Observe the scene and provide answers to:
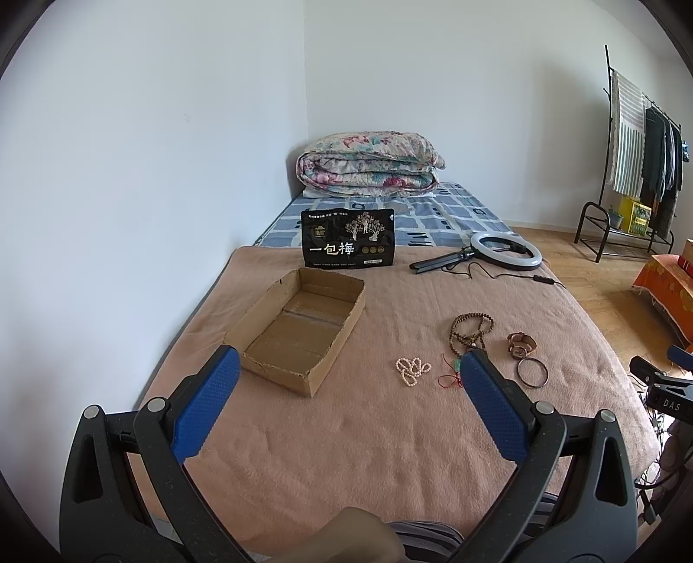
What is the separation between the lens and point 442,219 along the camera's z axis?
3.454 ft

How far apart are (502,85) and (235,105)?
1.730 metres

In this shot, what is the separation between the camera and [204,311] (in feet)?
1.801

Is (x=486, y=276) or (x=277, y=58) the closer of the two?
(x=486, y=276)

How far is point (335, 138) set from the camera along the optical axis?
1.211 metres

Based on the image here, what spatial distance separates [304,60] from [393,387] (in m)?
1.843

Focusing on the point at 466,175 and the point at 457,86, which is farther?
the point at 466,175

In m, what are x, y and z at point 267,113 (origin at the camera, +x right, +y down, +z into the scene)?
(-0.328, -0.654, 0.915)

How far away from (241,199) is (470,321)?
0.748 metres

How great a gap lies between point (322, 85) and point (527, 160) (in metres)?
1.543

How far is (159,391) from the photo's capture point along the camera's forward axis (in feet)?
1.176

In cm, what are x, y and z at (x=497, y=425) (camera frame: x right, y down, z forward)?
(5.4, 5.5, 7.3)

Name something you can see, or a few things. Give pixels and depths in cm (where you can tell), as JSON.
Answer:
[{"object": "black snack bag", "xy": [348, 238], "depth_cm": 67.1}, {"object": "dark bangle", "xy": [532, 373]}, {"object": "folded quilt", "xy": [370, 165], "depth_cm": 124.5}, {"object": "brown watch", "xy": [522, 344], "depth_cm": 42.9}, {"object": "pearl strand", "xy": [412, 370]}]

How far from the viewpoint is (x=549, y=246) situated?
1505mm

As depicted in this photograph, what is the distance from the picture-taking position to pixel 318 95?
144.8 centimetres

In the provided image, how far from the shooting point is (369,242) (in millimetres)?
677

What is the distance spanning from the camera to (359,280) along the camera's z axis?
54.0 centimetres

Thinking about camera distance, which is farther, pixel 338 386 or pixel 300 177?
pixel 300 177
